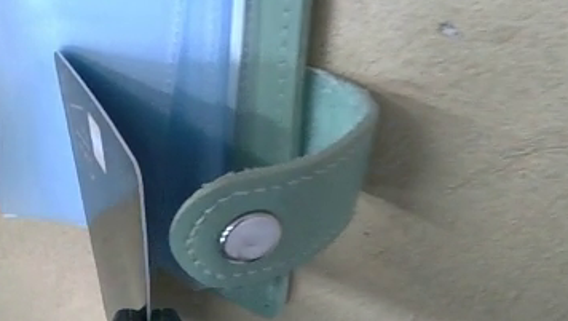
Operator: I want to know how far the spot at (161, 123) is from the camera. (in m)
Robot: 0.141 meters
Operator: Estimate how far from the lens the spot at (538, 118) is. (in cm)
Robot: 11.5 centimeters
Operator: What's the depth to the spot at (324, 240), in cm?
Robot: 12.3 centimeters
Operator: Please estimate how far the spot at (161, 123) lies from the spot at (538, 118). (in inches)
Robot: 2.7 inches
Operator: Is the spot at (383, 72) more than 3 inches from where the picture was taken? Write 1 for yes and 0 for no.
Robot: 1
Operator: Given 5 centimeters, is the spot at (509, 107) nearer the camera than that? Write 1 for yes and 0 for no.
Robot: 0
